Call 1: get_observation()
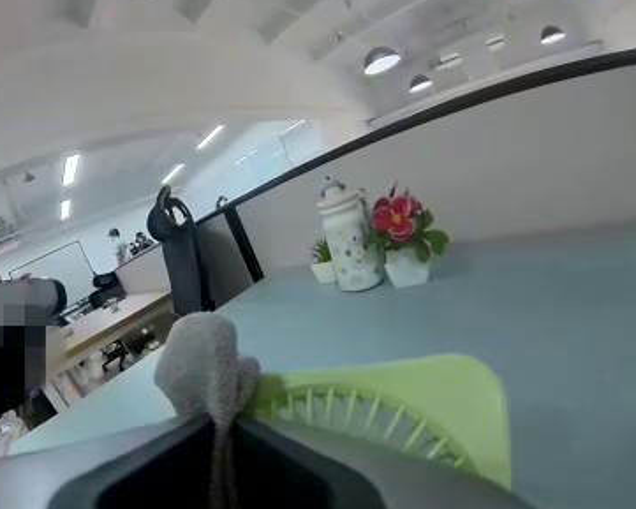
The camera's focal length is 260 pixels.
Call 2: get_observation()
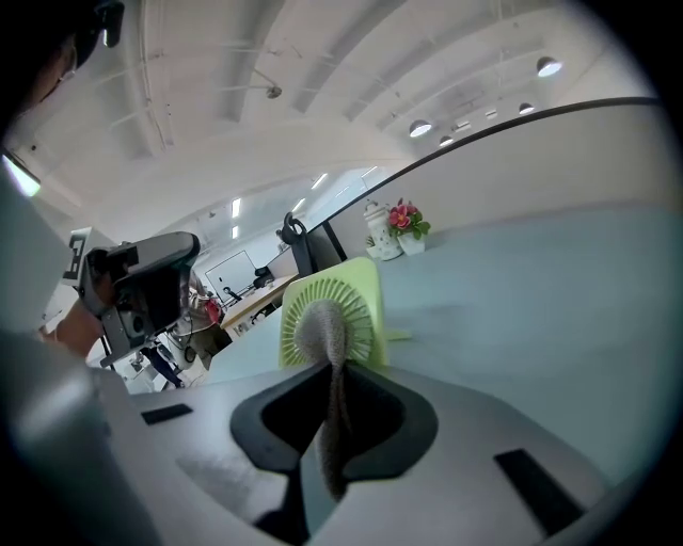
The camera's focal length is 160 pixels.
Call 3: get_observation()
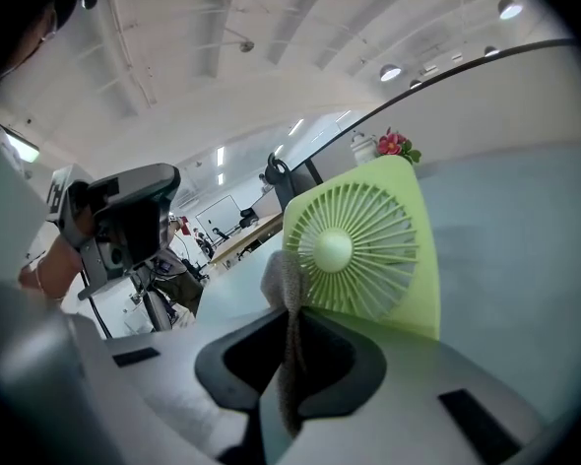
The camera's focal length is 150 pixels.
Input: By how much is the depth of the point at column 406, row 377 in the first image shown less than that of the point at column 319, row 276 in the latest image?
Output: 3.0 cm
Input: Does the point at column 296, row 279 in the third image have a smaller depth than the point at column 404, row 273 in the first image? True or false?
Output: true
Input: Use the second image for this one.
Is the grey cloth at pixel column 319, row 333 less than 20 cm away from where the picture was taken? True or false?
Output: true
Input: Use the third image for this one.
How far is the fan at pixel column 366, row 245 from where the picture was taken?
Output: about 9.2 cm
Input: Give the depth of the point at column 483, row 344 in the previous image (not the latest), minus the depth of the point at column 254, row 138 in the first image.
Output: -514.6 cm
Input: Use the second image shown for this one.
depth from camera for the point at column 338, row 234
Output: about 87.0 cm
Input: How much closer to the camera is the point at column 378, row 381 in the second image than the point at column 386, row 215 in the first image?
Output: 31.5 cm
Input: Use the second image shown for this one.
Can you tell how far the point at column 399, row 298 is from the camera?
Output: about 27.8 cm
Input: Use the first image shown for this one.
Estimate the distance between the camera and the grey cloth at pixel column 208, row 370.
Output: about 9.8 cm
